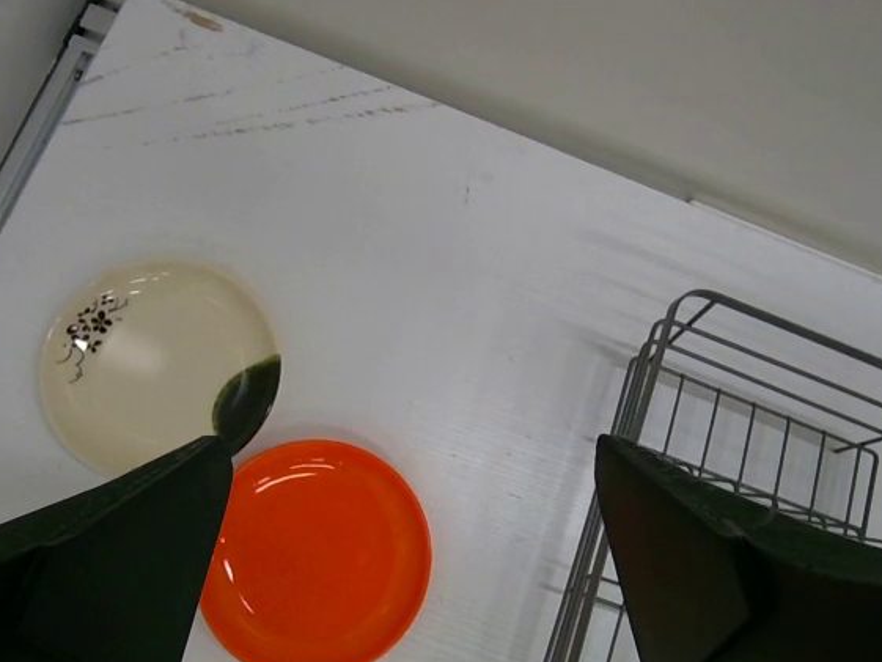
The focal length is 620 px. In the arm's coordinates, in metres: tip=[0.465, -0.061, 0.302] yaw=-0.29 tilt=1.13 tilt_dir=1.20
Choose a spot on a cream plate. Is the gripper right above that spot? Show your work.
Cream plate: at (161, 357)
Where the gripper would land: (354, 497)
Error right in the image: about -0.132 m
Error up in the image: about 0.093 m
Image right, in the arm's axes = (cos(yaw), sin(yaw)) = (cos(-0.29), sin(-0.29)) = (0.958, -0.286)
Image up, in the arm's axes = (-sin(yaw), cos(yaw)) = (0.286, 0.958)
Move = error right * image right + error up * image up = -0.132 * (0.958, -0.286) + 0.093 * (0.286, 0.958) = (-0.100, 0.127) m
Target = tip + move = (0.465, -0.061) + (-0.100, 0.127) = (0.365, 0.066) m
Distance to move = sqrt((-0.100)^2 + 0.127^2) = 0.162 m
Lined up (within 0.02 m)? 0.162 >= 0.02, so no
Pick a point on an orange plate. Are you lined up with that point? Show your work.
Orange plate: at (321, 565)
Where the gripper would land: (354, 497)
Error right in the image: about -0.020 m
Error up in the image: about -0.044 m
Image right, in the arm's axes = (cos(yaw), sin(yaw)) = (cos(-0.29), sin(-0.29)) = (0.958, -0.286)
Image up, in the arm's axes = (-sin(yaw), cos(yaw)) = (0.286, 0.958)
Move = error right * image right + error up * image up = -0.020 * (0.958, -0.286) + (-0.044) * (0.286, 0.958) = (-0.032, -0.036) m
Target = tip + move = (0.465, -0.061) + (-0.032, -0.036) = (0.433, -0.097) m
Distance to move = sqrt((-0.032)^2 + (-0.036)^2) = 0.048 m
Lined up (within 0.02 m)? 0.048 >= 0.02, so no
